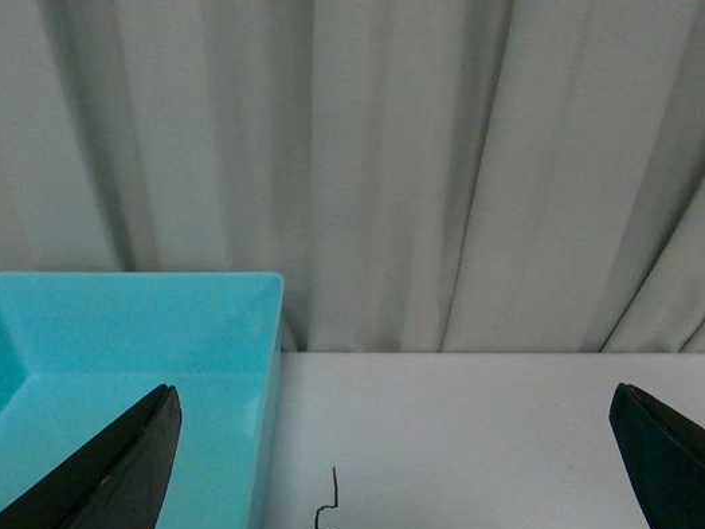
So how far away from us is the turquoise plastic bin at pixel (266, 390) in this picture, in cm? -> ~33.9 centimeters.
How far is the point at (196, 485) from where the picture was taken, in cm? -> ~37.6 centimeters.
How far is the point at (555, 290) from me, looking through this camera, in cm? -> ~46.5 centimeters.
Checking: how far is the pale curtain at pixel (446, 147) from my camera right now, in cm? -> ~38.7 centimeters.
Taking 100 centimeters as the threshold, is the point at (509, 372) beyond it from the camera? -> No.
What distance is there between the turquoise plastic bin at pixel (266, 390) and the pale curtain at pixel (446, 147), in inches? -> ~8.3 inches.
